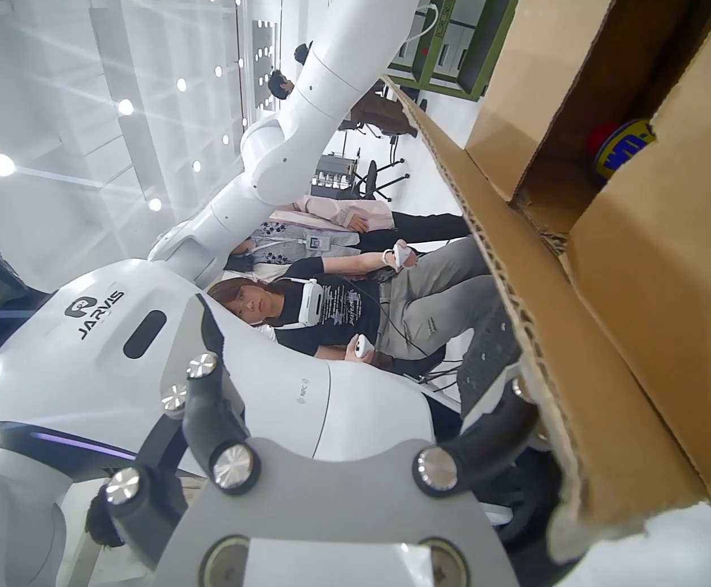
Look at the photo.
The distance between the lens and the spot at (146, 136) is 12.8 feet.
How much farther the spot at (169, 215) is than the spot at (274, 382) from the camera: 13.9 feet.
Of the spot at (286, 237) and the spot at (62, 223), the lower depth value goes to the spot at (286, 237).
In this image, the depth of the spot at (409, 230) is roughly 4.2 feet.
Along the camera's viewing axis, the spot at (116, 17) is 9.6 feet out.
